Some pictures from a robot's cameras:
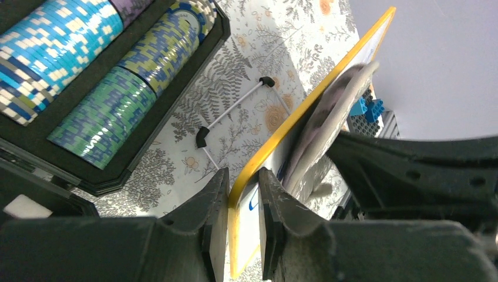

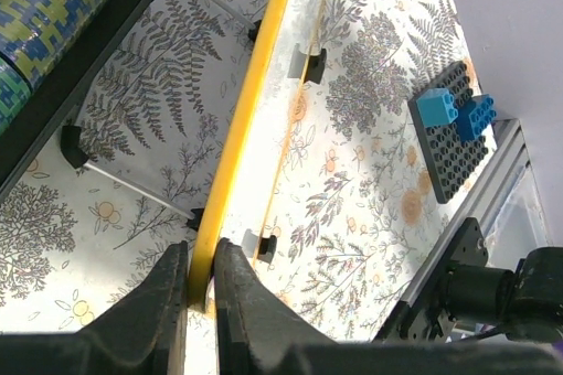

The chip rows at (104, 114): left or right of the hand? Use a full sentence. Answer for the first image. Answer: The side of the gripper that the chip rows at (104, 114) is on is the left.
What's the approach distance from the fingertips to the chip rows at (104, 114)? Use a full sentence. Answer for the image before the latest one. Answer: Along where the gripper points, the separation between its tips and the chip rows at (104, 114) is 4.4 cm.
